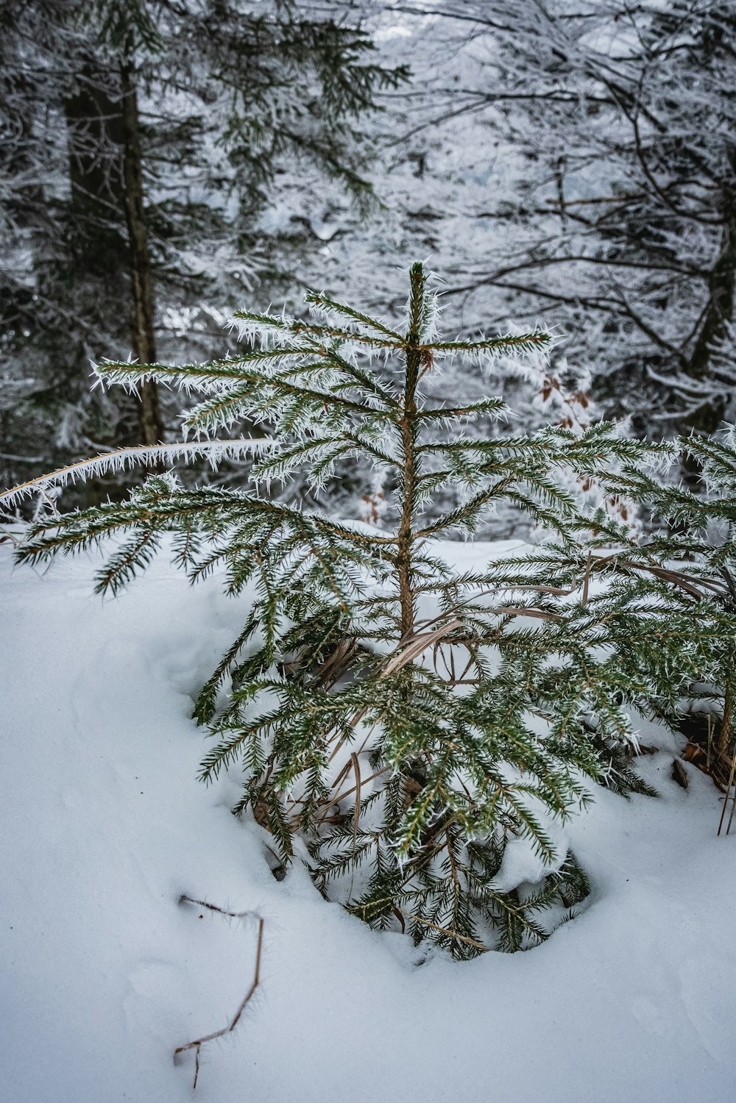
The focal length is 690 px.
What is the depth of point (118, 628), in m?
0.809
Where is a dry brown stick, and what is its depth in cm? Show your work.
Pixel: (244, 999)
Endpoints: (196, 1085), (238, 911)
Apparent size = √((238 - 196)² + (1085 - 911)²) = 179 px
Actual size ≈ 14.2 cm
Depth = focal length · actual size / apparent size = 690 · 14.2 / 179 = 54.7 cm
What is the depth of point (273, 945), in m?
0.606
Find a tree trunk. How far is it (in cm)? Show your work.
Pixel: (140, 259)
Endpoints: (124, 61), (150, 441)
Apparent size = √((150 - 124)² + (441 - 61)²) = 381 px
Actual size ≈ 152.7 cm
Depth = focal length · actual size / apparent size = 690 · 152.7 / 381 = 276.5 cm
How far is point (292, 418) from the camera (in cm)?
65.4
